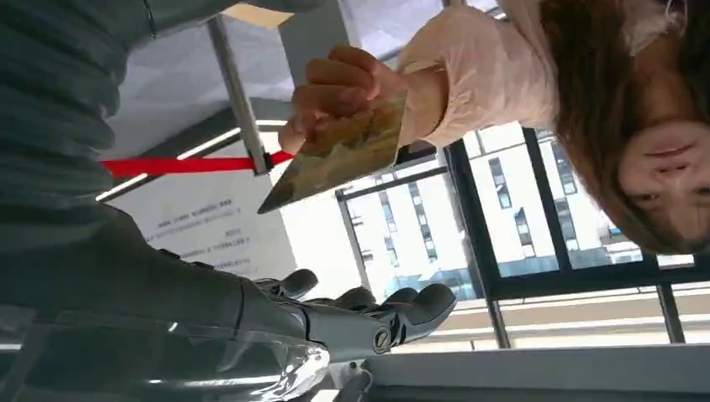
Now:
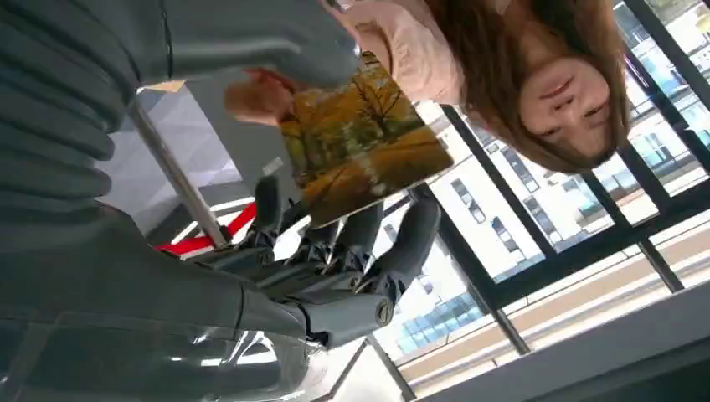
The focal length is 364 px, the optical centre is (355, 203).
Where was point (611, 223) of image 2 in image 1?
[638, 255]
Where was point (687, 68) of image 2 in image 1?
out of view
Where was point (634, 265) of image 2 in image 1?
[643, 301]
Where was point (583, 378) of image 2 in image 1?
[550, 386]
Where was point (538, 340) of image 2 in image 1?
[522, 339]
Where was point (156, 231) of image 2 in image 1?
[197, 126]
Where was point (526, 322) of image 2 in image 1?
[515, 319]
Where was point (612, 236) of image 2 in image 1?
[633, 271]
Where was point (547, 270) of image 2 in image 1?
[556, 279]
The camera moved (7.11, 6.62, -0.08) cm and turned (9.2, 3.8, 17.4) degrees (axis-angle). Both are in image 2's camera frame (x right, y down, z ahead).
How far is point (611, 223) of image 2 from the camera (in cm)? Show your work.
Same point in image 1: (638, 255)
Lens distortion: small
Without the rotation = (638, 255) rotated by (-9.2, -3.8, -17.4) degrees = (617, 229)
Parallax in x = 617 - 611 = 6 px, too small to triangulate
Depth by eye: about 317.9 cm
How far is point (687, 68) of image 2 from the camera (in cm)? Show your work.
Same point in image 1: out of view, so can't triangulate
Depth by eye: about 278.5 cm
